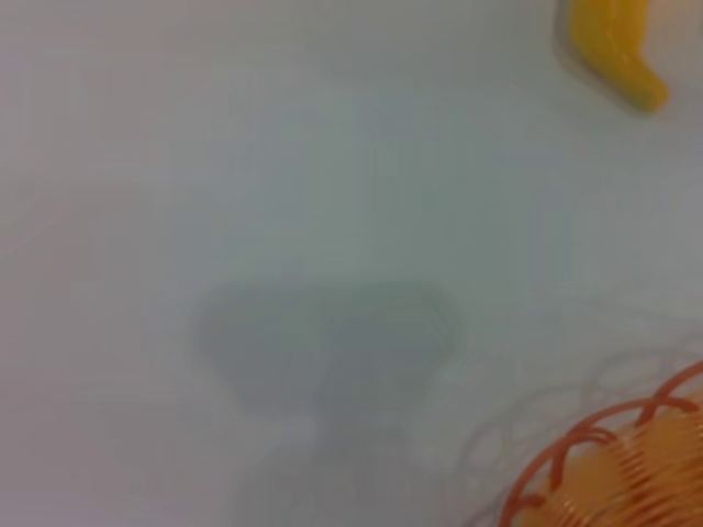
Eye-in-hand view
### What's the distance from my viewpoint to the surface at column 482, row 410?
26.7 cm

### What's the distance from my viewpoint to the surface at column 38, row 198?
34.5 cm

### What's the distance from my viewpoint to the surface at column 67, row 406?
28.5 cm

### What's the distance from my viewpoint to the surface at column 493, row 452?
25.8 cm

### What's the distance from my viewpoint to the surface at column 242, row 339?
29.3 cm

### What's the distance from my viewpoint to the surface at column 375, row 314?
29.3 cm

